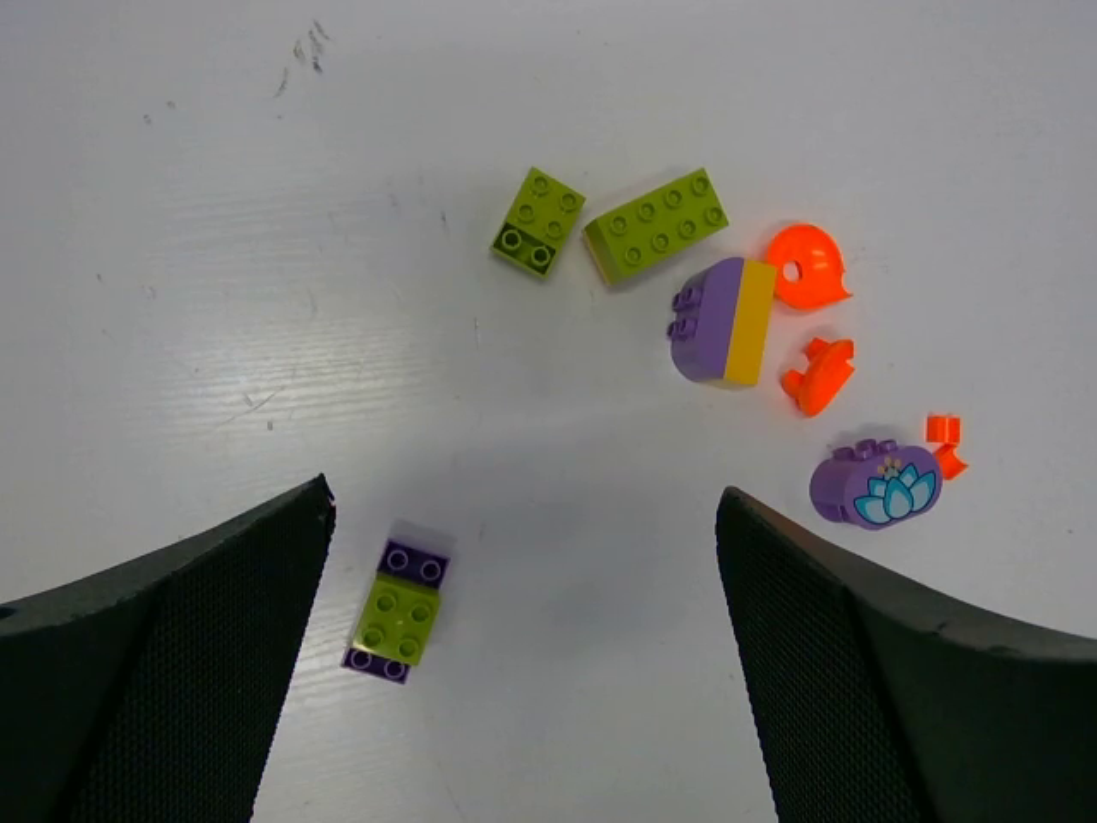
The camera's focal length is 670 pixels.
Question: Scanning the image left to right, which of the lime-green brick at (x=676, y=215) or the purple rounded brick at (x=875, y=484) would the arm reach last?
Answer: the purple rounded brick

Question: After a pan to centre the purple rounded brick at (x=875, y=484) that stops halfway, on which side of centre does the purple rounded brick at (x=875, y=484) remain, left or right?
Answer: right

